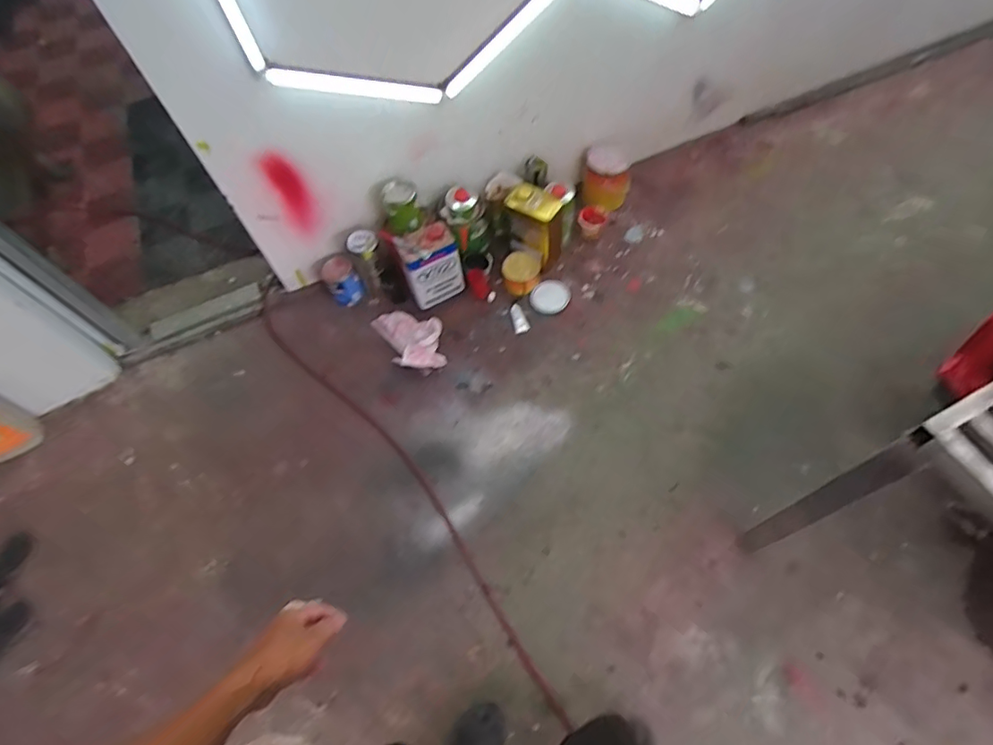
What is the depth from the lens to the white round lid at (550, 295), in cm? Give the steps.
Edge pixels: (529, 297), (571, 297)
Actual size across the line of sight: about 13.5 cm
Size in pixels = 571 - 529 = 42 px
Focal length: about 530 px
Distance from the camera = focal length * actual size / size in pixels = 530 * 13.5 / 42 = 170.4 cm
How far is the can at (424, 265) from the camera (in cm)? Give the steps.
Edge pixels: (421, 226), (449, 299)
Actual size across the line of sight: about 24.2 cm
Size in pixels = sqrt((449 - 421)^2 + (299 - 226)^2) = 78 px
Distance from the camera = focal length * actual size / size in pixels = 530 * 24.2 / 78 = 164.4 cm
